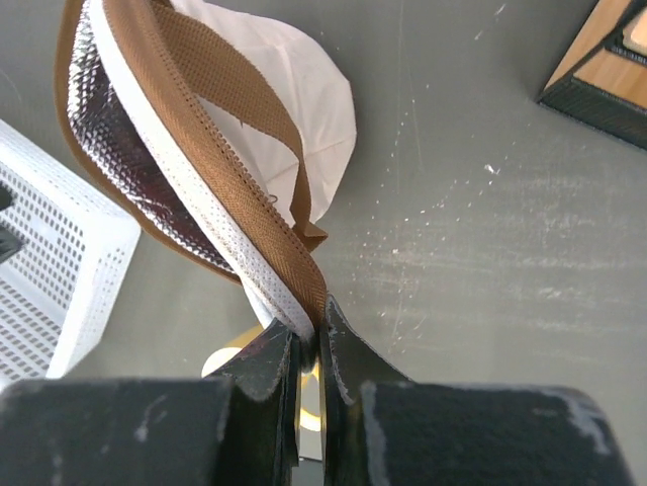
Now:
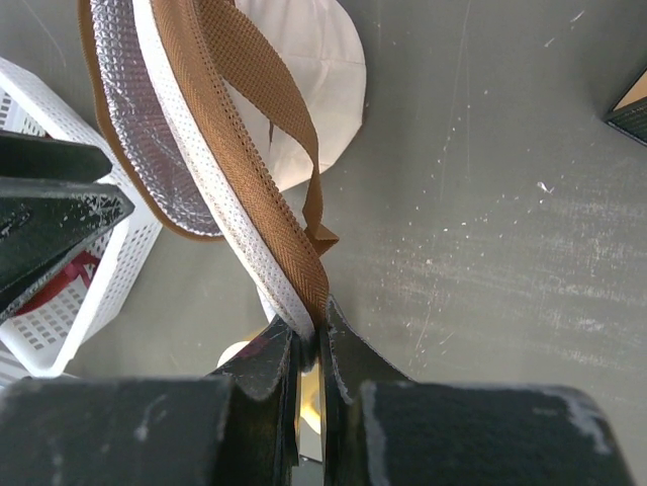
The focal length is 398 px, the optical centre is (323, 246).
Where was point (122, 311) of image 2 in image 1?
[104, 337]
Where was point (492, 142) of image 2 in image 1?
[439, 132]
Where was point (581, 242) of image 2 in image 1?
[531, 216]
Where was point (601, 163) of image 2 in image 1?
[538, 141]
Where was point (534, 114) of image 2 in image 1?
[473, 102]
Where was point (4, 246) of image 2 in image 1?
out of view
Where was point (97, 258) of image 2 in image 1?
[71, 286]
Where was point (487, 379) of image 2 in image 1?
[463, 356]
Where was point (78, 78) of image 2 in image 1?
[34, 111]
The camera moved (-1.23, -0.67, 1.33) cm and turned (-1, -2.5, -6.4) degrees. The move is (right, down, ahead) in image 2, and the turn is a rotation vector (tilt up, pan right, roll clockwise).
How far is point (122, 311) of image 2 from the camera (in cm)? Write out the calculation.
In image 1: (104, 337)
Lens distortion: small
Without the rotation = (104, 337) rotated by (1, 2.5, 6.4) degrees = (119, 304)
Parallax in y = 304 - 311 = -7 px, too small to triangulate
Depth by eye: about 51.9 cm
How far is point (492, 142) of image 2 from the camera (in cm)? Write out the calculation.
In image 1: (439, 132)
Lens distortion: small
Without the rotation = (439, 132) rotated by (1, 2.5, 6.4) degrees = (471, 138)
Parallax in x = 471 - 492 = -21 px
Pixels from centre = 471 - 323 = 148 px
Depth = (focal length * move right - pixels from centre * move ahead) / parallax = (398 * (-1.23) - 148 * 1.33) / (-21) = (-489.54 - 196.84) / (-21) = -686.38 / (-21) = 32.7 cm
